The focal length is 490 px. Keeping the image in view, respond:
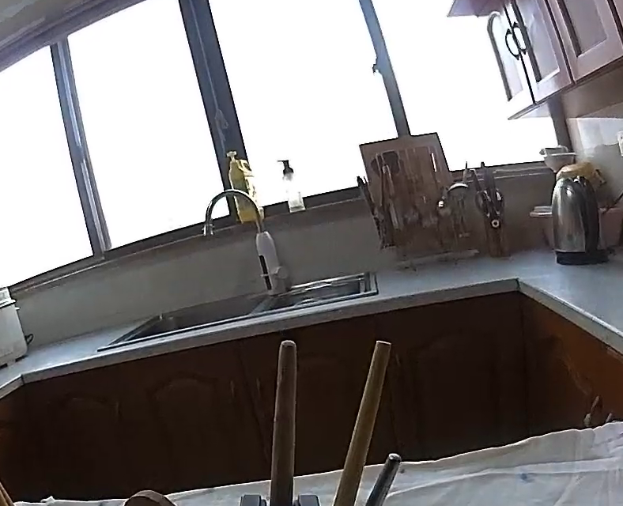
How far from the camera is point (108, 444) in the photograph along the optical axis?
1.263 m

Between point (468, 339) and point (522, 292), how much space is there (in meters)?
0.181

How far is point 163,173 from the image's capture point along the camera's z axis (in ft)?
6.464

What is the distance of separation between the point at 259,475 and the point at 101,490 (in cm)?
53.2

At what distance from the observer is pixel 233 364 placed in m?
1.210

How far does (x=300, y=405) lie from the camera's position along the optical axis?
120.6cm

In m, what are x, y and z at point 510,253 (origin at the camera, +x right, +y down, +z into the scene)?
(0.639, -0.026, 1.491)

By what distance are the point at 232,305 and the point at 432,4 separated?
1.470m

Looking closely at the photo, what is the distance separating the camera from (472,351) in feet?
3.776

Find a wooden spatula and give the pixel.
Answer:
(281, 443)

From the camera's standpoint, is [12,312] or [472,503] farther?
[12,312]

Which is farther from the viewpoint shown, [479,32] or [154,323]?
[479,32]

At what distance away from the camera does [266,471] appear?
1.228 metres

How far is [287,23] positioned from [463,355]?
1487 mm

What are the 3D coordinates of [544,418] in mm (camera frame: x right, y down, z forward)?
(561, 357, 1013)

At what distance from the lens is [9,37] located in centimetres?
190.1

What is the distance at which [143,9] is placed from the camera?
75.40 inches

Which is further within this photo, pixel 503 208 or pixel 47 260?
pixel 47 260
